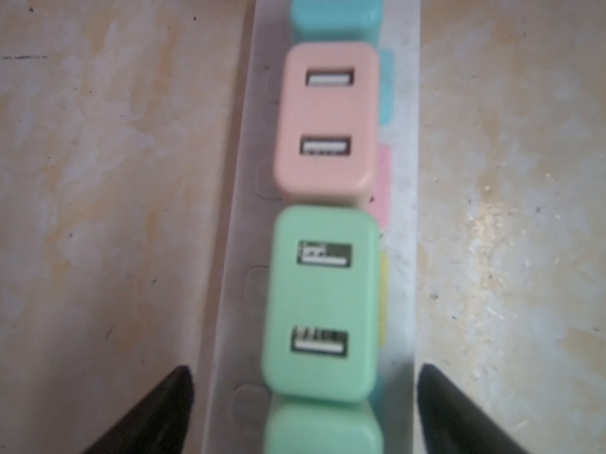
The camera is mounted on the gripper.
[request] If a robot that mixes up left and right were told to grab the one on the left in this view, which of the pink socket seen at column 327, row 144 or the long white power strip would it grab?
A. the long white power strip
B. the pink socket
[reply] B
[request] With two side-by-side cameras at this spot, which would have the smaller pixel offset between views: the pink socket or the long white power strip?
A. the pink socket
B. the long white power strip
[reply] B
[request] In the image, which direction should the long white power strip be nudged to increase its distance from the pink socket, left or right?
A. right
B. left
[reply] B
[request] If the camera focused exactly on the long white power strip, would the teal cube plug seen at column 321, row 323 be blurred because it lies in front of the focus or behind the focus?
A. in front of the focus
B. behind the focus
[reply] A
